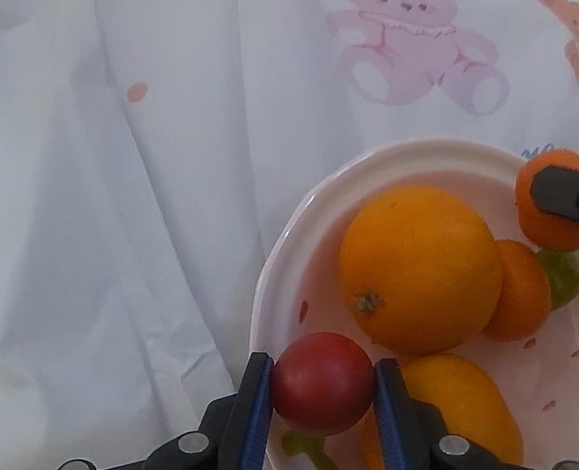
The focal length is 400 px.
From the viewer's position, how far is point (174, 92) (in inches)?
6.69

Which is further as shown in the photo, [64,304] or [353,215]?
[353,215]

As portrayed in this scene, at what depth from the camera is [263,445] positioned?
91mm

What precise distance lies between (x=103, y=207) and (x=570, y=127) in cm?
26.5

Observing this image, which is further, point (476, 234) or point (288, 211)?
point (288, 211)

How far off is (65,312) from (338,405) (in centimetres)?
10.3

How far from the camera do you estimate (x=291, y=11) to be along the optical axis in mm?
195

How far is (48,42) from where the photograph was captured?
0.526ft

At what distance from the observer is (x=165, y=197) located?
15.7 centimetres

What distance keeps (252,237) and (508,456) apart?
12.9 cm

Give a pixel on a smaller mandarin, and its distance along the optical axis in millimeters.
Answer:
[518,290], 140 millimeters

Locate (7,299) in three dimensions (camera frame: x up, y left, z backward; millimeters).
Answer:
(-22, 108, -124)

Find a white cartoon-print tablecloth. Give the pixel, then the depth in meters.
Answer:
(92, 176), 0.147 meters

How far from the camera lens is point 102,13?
6.75 inches

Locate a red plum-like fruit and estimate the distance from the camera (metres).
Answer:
[323, 390], 0.100 metres

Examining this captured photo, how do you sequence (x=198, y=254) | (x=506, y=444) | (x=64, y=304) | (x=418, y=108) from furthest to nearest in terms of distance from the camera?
(x=418, y=108)
(x=198, y=254)
(x=64, y=304)
(x=506, y=444)

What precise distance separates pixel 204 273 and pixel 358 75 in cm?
12.7

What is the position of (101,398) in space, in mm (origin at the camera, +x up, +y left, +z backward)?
(-57, 69, -124)

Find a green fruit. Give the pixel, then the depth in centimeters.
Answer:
(564, 276), 15.9 centimeters

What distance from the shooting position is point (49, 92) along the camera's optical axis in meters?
0.15

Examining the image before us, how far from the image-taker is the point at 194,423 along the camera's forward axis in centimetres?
13.2
